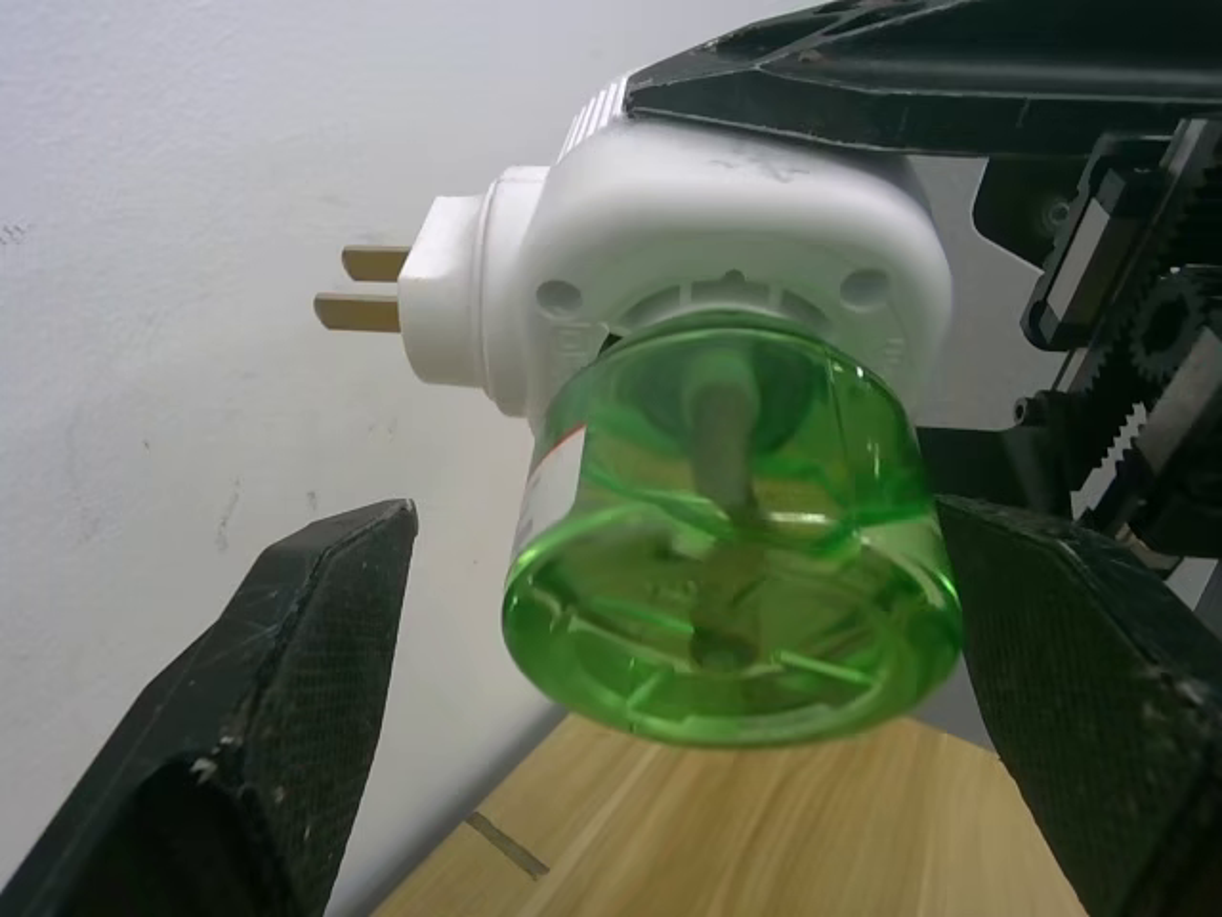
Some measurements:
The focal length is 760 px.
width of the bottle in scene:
4.6 cm
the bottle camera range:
8.0 cm
